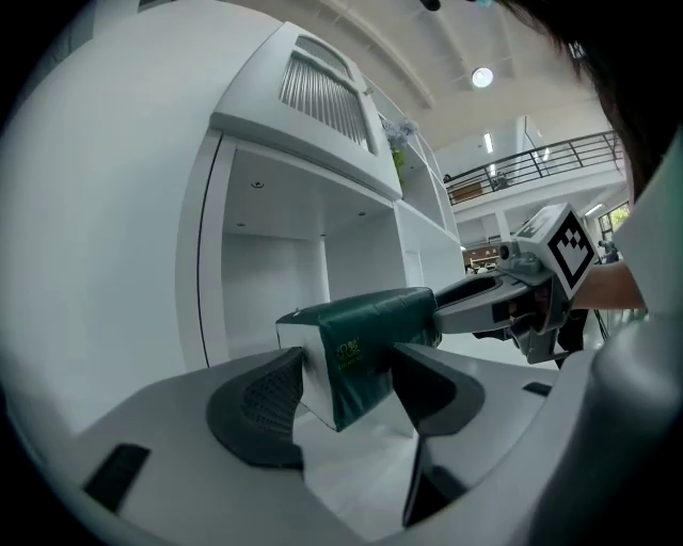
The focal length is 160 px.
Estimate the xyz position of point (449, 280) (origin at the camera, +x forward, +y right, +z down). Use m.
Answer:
(0.806, 0.595, 0.060)

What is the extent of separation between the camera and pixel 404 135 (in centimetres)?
32.8

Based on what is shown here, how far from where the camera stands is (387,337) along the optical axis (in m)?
0.097

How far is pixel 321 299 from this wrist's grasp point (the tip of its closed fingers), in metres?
0.340

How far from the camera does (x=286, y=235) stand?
36.2cm

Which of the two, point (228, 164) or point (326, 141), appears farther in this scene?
point (326, 141)

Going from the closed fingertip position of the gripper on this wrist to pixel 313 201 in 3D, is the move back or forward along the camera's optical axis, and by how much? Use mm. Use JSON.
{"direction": "forward", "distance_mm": 122}

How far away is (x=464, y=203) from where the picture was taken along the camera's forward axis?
4105 mm

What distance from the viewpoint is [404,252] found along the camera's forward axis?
0.280 metres

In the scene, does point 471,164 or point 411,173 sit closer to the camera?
point 411,173

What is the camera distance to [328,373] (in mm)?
74

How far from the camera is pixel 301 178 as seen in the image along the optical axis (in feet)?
0.580

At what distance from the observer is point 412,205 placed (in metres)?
0.657

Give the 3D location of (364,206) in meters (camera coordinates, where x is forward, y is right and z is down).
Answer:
(0.268, 0.037, -0.112)

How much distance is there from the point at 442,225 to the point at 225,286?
72.5 centimetres

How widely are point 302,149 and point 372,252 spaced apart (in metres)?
0.219

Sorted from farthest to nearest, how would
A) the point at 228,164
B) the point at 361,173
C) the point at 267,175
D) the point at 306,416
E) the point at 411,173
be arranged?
the point at 411,173
the point at 306,416
the point at 361,173
the point at 267,175
the point at 228,164

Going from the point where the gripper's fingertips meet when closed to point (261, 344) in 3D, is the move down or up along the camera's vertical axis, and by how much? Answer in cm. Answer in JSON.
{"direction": "down", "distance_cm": 11.5}

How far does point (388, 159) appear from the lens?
0.276 metres

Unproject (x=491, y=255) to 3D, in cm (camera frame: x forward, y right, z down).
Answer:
(456.4, 529.9, -53.4)

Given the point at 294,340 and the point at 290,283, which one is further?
the point at 290,283

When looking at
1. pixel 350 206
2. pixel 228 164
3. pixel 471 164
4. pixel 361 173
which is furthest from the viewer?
pixel 471 164

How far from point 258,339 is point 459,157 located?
21.131 feet

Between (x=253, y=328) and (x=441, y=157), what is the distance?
6.413 meters

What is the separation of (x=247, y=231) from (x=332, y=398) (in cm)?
33.7

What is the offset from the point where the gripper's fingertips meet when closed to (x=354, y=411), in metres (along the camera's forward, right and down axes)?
(-0.033, -0.001, 0.029)
